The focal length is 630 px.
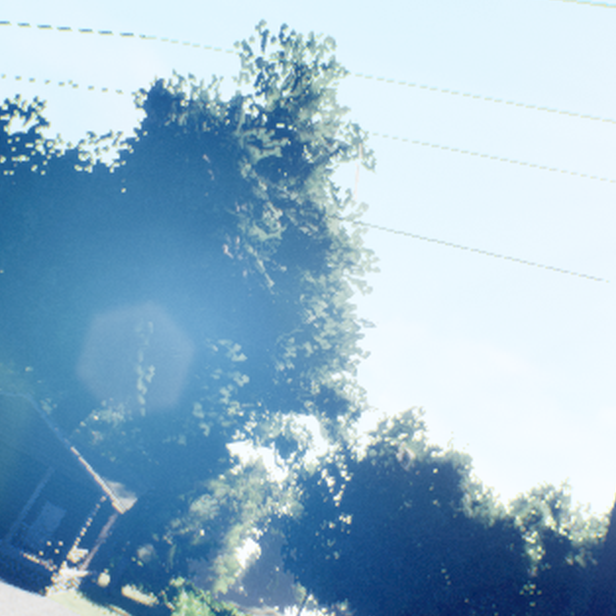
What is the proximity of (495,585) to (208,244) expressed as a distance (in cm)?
3772

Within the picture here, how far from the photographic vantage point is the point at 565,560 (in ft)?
150

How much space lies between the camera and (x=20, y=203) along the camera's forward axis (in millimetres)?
30921

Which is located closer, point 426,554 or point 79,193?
point 79,193

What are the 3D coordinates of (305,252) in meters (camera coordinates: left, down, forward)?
(0.31, -3.74, 42.68)

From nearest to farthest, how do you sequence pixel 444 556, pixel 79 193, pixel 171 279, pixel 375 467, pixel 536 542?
pixel 79 193, pixel 171 279, pixel 536 542, pixel 444 556, pixel 375 467

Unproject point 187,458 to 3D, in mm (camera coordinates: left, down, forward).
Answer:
(7819, 9656, 39726)

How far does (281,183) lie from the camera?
3667 centimetres

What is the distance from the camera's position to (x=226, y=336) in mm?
38203

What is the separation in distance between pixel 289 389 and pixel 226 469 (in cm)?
980

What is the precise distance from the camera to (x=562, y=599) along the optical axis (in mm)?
41483

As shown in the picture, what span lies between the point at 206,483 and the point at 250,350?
373 inches

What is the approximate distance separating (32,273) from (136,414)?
1068 centimetres

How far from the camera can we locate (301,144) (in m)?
37.0

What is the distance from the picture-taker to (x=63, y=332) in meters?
30.6

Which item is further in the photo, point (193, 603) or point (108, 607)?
point (108, 607)

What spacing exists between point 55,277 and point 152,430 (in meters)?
11.5

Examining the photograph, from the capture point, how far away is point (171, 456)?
40676mm

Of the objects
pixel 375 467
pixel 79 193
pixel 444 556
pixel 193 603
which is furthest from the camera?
pixel 375 467

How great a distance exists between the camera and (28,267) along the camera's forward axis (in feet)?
128

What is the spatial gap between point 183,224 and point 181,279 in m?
2.88

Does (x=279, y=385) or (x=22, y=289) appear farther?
(x=279, y=385)

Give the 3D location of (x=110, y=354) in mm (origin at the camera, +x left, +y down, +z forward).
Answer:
(9701, 2284, 30264)
